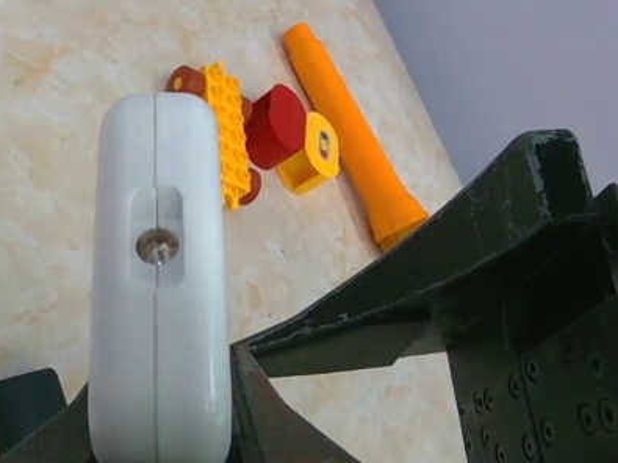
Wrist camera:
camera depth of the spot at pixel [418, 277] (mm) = 170
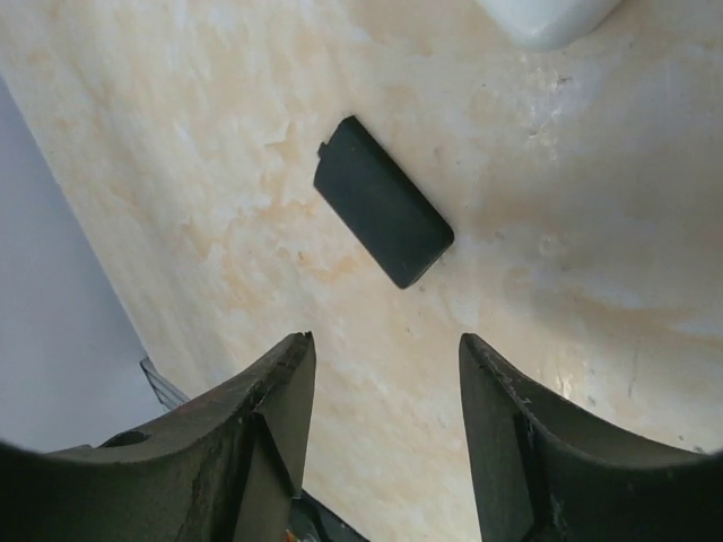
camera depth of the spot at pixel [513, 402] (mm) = 88
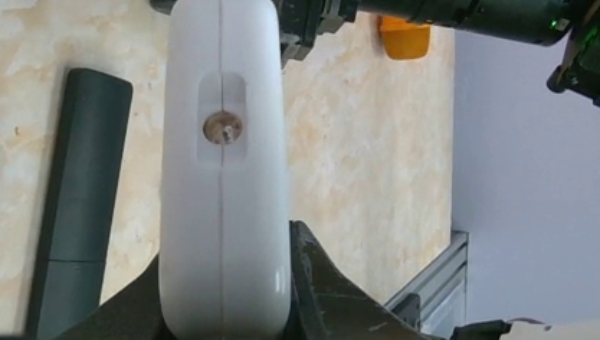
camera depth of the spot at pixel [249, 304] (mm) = 84
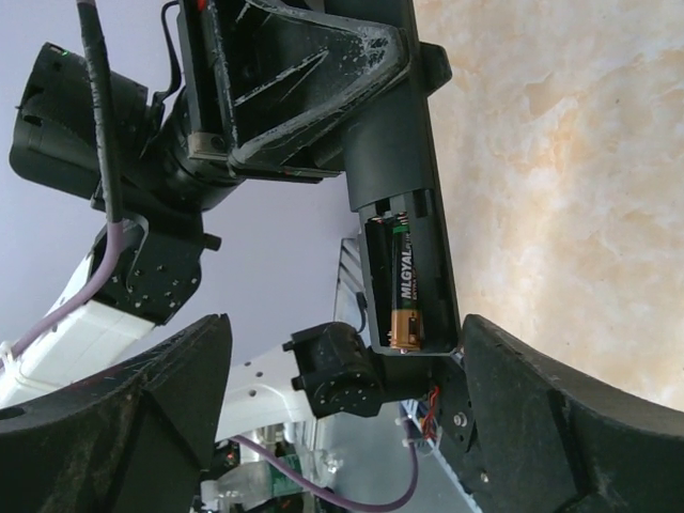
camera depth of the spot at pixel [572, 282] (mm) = 323
